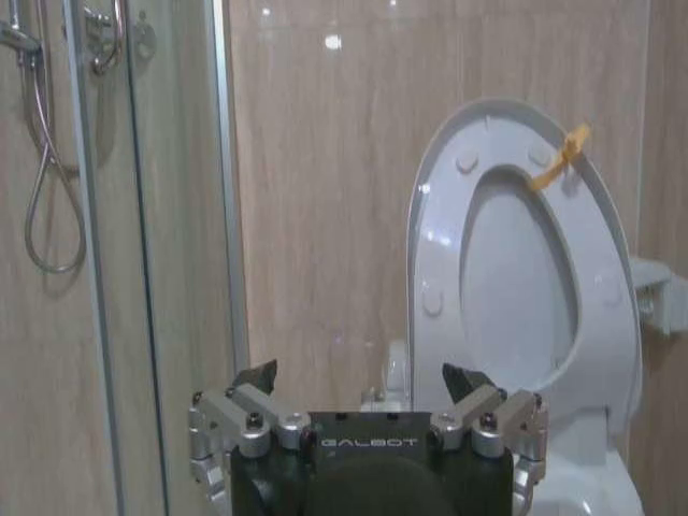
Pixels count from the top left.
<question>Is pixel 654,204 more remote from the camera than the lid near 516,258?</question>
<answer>yes</answer>
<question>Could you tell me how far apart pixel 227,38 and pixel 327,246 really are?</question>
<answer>approximately 473mm</answer>
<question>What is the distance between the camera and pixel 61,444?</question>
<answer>approximately 1005mm</answer>
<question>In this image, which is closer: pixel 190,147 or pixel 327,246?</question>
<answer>pixel 190,147</answer>
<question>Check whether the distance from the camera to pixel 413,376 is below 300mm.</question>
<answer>no</answer>
